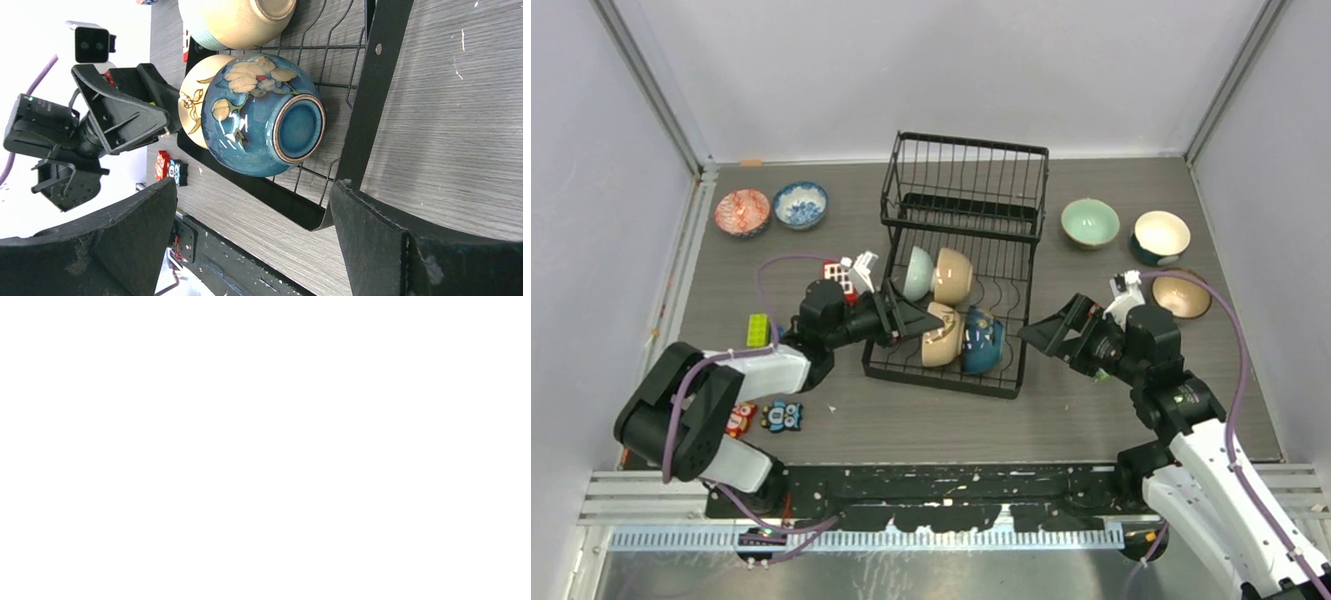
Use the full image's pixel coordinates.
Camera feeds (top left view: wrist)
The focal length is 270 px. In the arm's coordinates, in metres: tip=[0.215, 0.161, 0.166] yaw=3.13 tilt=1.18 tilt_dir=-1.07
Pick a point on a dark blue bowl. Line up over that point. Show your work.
Dark blue bowl: pixel (259, 123)
Going straight down, the gripper lands at: (381, 176)
Offset right in the image ≈ -0.045 m
Offset up in the image ≈ 0.043 m
Image right, in the arm's axes = (cos(yaw), sin(yaw)) = (cos(3.13), sin(3.13)) = (-1.000, 0.012)
Image up, in the arm's axes = (-sin(yaw), cos(yaw)) = (-0.012, -1.000)
Move = offset right * image right + offset up * image up = -0.045 * (-1.000, 0.012) + 0.043 * (-0.012, -1.000) = (0.044, -0.044) m
Goal = tip + move = (0.215, 0.161) + (0.044, -0.044) = (0.259, 0.117) m
Distance to move = sqrt(0.044^2 + (-0.044)^2) = 0.062 m
Lined up before the move (within 0.02 m)? 0.062 >= 0.02, so no
